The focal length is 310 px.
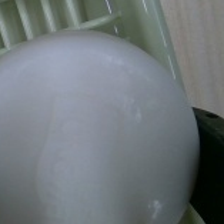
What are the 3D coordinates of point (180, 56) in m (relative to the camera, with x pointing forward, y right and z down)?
(0.141, 0.028, -0.024)

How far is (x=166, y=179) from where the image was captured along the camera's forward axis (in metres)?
0.08

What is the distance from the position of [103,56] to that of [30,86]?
1.8cm

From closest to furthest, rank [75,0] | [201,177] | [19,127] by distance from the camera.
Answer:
1. [19,127]
2. [201,177]
3. [75,0]

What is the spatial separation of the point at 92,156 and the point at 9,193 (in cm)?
2.1

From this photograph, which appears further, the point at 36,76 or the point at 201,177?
the point at 201,177

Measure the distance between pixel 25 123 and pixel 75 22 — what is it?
63mm

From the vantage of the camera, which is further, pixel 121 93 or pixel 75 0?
pixel 75 0

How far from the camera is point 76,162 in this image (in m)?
0.07

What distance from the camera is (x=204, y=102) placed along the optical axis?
0.15 meters

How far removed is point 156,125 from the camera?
0.248 feet

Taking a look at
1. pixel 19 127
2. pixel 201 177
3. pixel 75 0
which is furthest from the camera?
pixel 75 0

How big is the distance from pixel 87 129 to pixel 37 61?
1.9 cm

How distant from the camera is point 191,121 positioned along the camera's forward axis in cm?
8.3

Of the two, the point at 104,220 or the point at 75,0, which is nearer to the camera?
the point at 104,220

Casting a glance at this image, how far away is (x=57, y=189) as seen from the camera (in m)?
0.07

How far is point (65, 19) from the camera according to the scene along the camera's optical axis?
4.59 inches

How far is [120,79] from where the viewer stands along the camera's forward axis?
7.2 cm

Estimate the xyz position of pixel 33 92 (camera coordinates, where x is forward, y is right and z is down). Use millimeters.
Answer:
(68, -17, -4)

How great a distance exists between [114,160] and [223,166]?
26 millimetres

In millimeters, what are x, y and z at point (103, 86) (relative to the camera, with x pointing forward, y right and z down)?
(71, -2, -6)

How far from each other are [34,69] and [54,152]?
19 millimetres

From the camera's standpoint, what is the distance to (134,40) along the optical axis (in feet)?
0.35
